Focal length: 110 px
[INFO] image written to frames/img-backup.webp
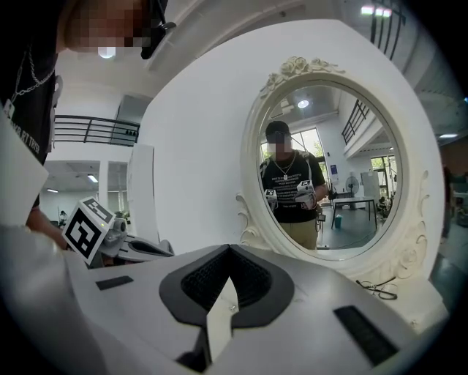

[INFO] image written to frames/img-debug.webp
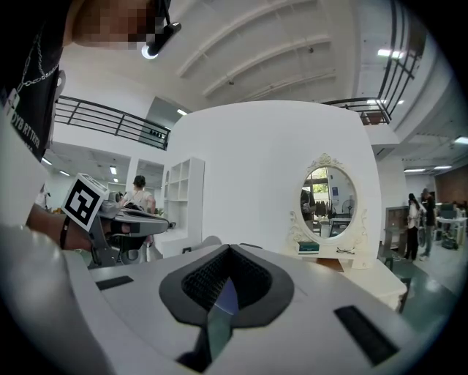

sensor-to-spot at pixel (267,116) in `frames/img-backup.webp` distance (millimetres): 334
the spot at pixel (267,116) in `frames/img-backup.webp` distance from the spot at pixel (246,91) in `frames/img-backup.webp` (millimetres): 194
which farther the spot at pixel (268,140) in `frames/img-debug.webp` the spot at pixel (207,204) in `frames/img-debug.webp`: spot at pixel (207,204) in `frames/img-debug.webp`
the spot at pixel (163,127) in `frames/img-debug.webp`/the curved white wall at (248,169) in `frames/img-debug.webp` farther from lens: spot at pixel (163,127) in `frames/img-debug.webp`
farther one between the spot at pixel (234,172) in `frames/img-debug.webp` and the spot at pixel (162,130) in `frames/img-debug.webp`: spot at pixel (162,130) in `frames/img-debug.webp`
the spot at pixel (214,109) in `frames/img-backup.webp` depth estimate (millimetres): 509
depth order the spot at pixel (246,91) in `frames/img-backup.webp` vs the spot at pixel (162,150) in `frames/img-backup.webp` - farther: spot at pixel (162,150) in `frames/img-backup.webp`
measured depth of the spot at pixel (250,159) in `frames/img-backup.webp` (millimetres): 358
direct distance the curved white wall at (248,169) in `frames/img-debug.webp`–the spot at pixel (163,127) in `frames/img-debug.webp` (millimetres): 3730
